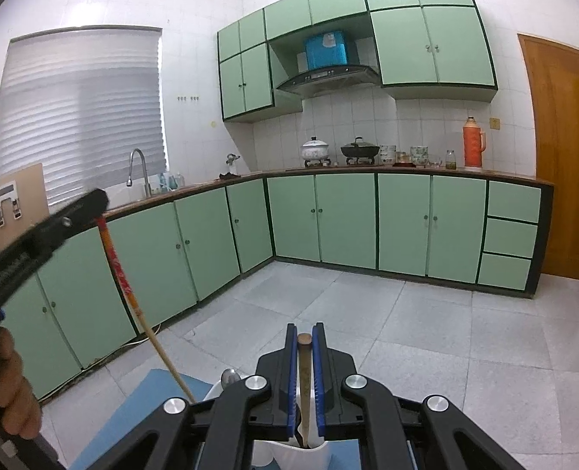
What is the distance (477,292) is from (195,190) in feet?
6.489

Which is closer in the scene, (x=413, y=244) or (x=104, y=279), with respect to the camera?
(x=104, y=279)

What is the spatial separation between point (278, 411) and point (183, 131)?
2.402 metres

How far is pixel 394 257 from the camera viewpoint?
68.08 inches

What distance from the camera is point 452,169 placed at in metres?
1.391

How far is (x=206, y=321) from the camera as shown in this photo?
5.018ft

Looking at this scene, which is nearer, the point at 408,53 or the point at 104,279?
the point at 104,279

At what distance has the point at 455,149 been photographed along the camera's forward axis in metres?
1.708

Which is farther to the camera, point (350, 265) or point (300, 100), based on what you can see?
point (300, 100)

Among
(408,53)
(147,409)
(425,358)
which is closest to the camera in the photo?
(147,409)

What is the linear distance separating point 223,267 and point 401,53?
1952mm

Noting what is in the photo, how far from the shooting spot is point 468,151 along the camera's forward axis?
129.1 centimetres

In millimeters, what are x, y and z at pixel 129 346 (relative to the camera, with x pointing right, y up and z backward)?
(-973, -634, -1274)

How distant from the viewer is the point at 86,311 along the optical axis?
3.467 feet

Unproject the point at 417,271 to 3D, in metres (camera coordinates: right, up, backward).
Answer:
(0.875, -0.240, -1.654)

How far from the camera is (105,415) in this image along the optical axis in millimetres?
774

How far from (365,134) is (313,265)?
121.6 cm

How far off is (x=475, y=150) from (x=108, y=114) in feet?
8.155

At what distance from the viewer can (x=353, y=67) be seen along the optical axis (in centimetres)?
155.4

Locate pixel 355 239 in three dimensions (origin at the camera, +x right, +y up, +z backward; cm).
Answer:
(47.6, -2.7, -186.9)

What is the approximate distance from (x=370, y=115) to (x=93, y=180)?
7.255 ft

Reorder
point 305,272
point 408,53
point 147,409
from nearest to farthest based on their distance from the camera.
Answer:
point 147,409 → point 408,53 → point 305,272

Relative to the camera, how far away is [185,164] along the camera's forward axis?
2.113 meters
